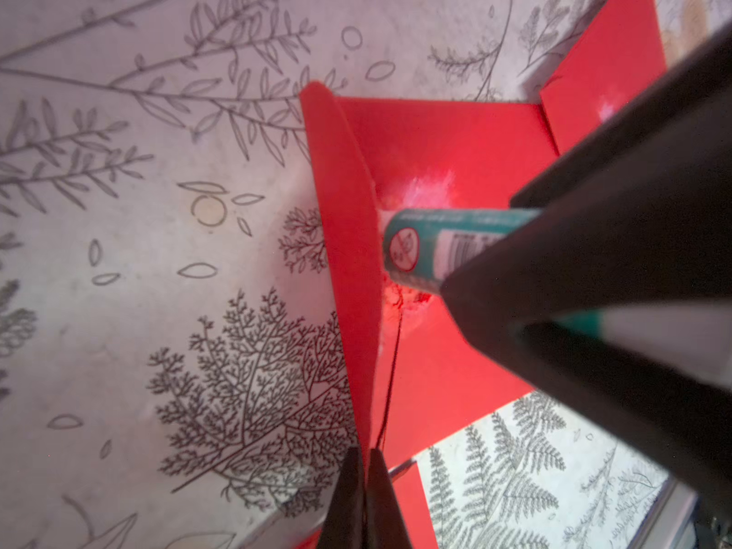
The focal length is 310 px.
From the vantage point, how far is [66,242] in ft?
0.212

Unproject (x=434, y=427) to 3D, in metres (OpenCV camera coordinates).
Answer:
(0.025, 0.052, 0.108)

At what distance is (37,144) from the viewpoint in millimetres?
62

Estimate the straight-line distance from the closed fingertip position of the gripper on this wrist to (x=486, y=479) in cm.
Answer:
5.9

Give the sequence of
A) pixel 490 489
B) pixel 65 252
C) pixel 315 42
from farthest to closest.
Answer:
pixel 490 489 > pixel 315 42 > pixel 65 252

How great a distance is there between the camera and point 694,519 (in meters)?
0.218

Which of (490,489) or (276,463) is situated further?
(490,489)

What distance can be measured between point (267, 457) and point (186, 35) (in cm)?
9.9

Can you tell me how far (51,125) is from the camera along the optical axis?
6.3cm

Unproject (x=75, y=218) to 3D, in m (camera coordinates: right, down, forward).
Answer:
(-0.060, -0.011, 0.065)

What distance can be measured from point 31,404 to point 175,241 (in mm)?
41

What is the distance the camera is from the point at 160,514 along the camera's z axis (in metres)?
0.073

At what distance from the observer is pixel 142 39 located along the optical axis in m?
0.069

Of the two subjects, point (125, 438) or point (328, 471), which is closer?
point (125, 438)

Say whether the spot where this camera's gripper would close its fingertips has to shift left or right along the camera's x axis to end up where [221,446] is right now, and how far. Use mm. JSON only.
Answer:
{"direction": "left", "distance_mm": 39}

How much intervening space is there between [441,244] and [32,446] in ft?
0.311

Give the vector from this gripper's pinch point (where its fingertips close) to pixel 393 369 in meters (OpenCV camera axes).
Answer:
(0.007, -0.024, 0.007)

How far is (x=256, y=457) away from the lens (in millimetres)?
82

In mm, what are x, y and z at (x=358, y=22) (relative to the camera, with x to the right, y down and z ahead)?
(-2, -67, 90)

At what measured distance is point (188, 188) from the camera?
0.073m

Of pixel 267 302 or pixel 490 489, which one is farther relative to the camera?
pixel 490 489

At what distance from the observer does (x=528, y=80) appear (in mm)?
121

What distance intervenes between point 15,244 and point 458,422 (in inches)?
5.07

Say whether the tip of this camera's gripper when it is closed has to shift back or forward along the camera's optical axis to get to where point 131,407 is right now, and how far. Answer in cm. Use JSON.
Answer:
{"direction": "back", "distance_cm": 2.3}

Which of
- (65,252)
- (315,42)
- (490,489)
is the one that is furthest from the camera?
(490,489)
